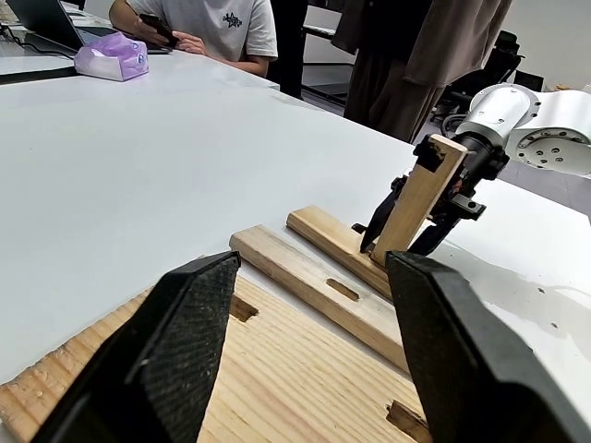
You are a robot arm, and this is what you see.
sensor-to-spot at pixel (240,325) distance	17.8 centimeters
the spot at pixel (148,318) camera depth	5.9 centimeters
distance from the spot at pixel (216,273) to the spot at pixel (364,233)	23.0 centimeters
